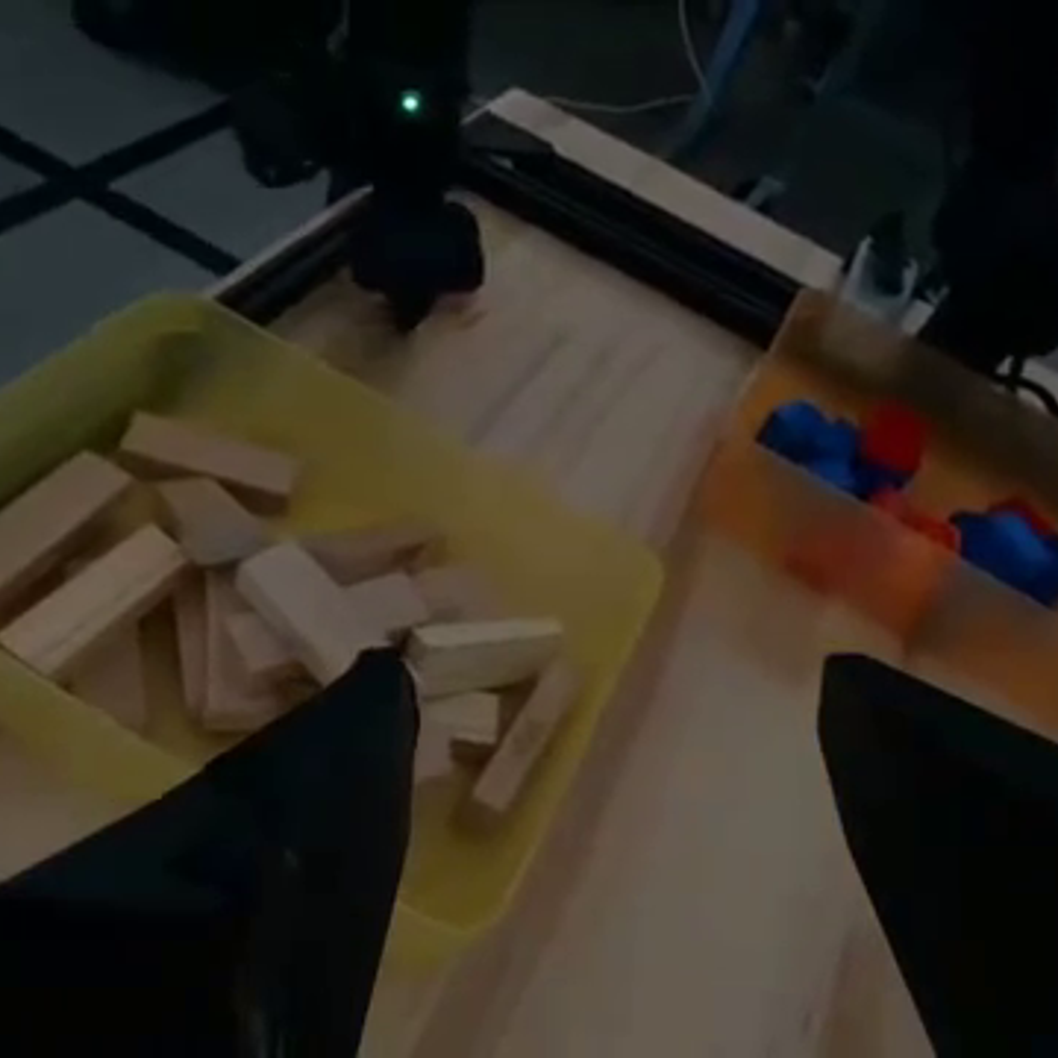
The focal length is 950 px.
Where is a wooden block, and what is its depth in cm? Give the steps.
Pixel: (168, 445)
Edge pixels: (127, 434), (292, 489)
Size in the image = √((292 - 127)² + (489 - 434)²) = 174 px
Real size ≈ 7.6 cm
Distance = focal length · real size / size in the image = 950 · 7.6 / 174 = 41.5 cm
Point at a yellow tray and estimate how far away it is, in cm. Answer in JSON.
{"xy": [174, 357], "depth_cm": 43.2}
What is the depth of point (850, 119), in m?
3.149
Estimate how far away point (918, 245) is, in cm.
71.6
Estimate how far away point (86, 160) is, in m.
1.949
